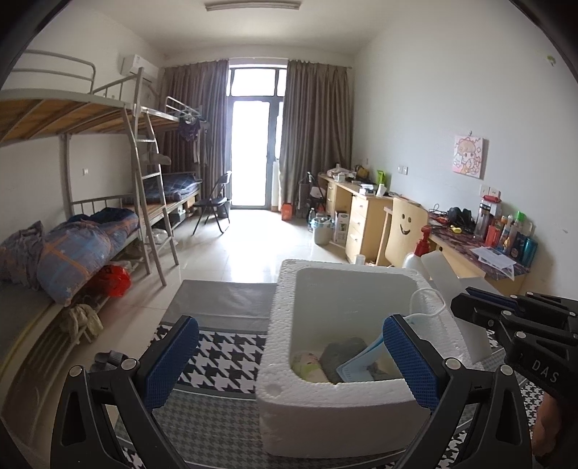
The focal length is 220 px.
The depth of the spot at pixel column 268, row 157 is 12 feet.
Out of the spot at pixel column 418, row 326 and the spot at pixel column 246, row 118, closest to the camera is the spot at pixel column 418, row 326.
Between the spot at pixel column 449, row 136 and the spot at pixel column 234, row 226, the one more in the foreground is the spot at pixel column 449, row 136.
